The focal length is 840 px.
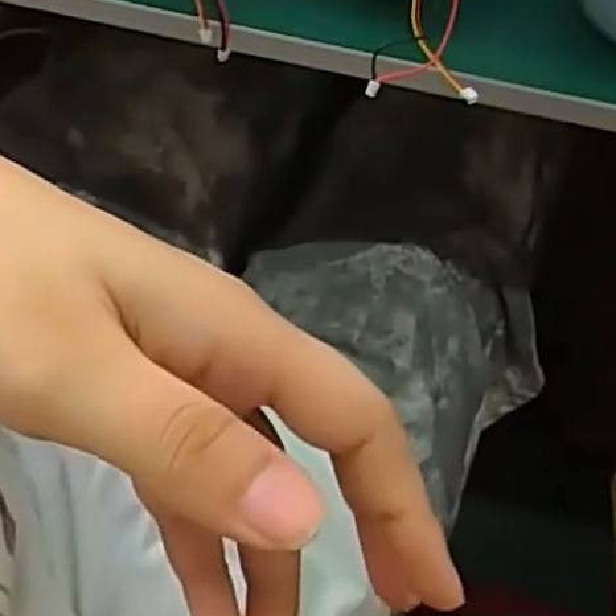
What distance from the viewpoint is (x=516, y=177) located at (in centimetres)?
50.6

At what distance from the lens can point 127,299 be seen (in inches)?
6.75

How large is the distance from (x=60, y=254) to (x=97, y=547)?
0.186m

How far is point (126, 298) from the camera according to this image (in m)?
0.171

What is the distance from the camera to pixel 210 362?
17.9cm

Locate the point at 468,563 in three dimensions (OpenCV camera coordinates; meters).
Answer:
(0.185, 0.287, 1.012)

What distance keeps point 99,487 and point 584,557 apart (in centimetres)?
75.9

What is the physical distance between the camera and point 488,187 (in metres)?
0.490

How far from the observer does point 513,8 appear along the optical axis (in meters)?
0.317

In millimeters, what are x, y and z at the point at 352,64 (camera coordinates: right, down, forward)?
(18, -97, 326)

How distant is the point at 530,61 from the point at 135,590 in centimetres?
24.5

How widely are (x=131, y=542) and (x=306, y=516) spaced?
19.1cm

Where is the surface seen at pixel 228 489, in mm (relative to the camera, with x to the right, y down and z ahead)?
(-14, 32, 158)

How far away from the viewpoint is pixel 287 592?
0.223 meters

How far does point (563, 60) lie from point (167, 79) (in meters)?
0.272

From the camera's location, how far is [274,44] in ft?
1.051

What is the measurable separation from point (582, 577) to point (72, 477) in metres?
0.773

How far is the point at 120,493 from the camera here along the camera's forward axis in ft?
1.112
